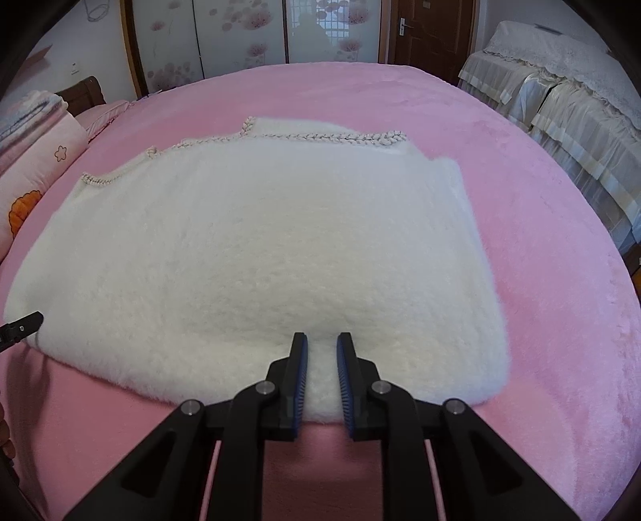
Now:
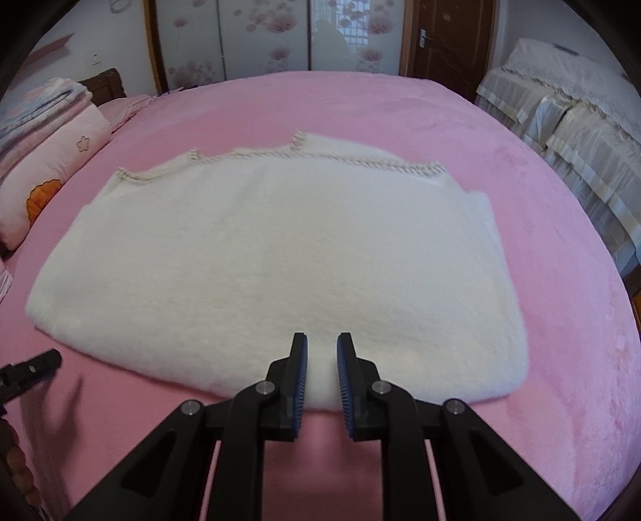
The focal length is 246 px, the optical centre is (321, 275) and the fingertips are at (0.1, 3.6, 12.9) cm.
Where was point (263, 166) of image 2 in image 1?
[204, 154]
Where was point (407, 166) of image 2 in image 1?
[360, 137]
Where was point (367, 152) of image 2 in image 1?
[319, 128]
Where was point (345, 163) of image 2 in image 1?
[289, 141]
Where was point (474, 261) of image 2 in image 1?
[435, 231]
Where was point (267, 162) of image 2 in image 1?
[208, 150]
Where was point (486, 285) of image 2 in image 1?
[450, 259]
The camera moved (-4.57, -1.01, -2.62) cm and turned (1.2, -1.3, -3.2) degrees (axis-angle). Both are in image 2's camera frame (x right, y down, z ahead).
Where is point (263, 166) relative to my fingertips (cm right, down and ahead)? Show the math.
In image 1: (204, 154)
Lens distortion: too large to triangulate
Depth by eye ≈ 26.0 cm
Right of the camera ≈ -6.7 cm
Down from the camera ≈ -12.6 cm
Offset = (right, down, depth) − fingertips = (-6.7, -12.6, 26.0) − (0.1, 3.6, 12.9) = (-6.8, -16.2, 13.1) cm
Is that point where the fingertips would close? no
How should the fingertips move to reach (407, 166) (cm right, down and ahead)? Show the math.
In image 1: (360, 137)
Lens distortion: too large to triangulate
Depth by eye ≈ 27.4 cm
Right of the camera ≈ 10.8 cm
Down from the camera ≈ -13.7 cm
Offset = (right, down, depth) − fingertips = (10.8, -13.7, 27.4) − (0.1, 3.6, 12.9) = (10.7, -17.3, 14.5) cm
Is that point where the fingertips would close? no
